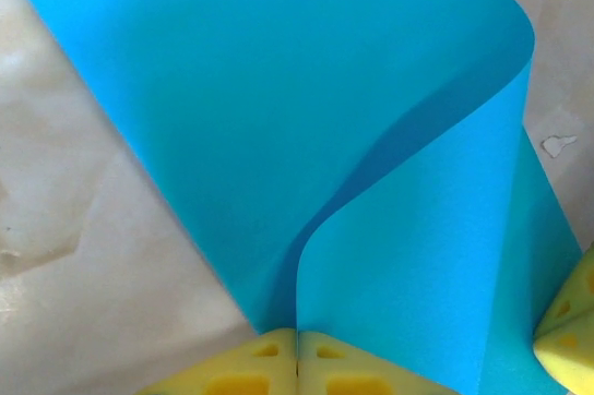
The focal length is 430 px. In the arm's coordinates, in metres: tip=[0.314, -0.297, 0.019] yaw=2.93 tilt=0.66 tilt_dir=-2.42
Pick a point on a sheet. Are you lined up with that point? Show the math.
Sheet: at (281, 95)
Where the gripper would land if lowered straight down: (290, 348)
Error right in the image ≈ -0.004 m
Error up in the image ≈ 0.056 m
Image right, in the arm's axes = (cos(yaw), sin(yaw)) = (cos(2.93), sin(2.93)) = (-0.978, 0.210)
Image up, in the arm's axes = (-sin(yaw), cos(yaw)) = (-0.210, -0.978)
Move = error right × image right + error up × image up = -0.004 × (-0.978, 0.210) + 0.056 × (-0.210, -0.978) = (-0.008, -0.056) m
Goal = tip + move = (0.314, -0.297) + (-0.008, -0.056) = (0.306, -0.353) m
Length of the move = √((-0.008)² + (-0.056)²) = 0.057 m
Lined up (within 0.02 m)? 0.057 ≥ 0.02, so no
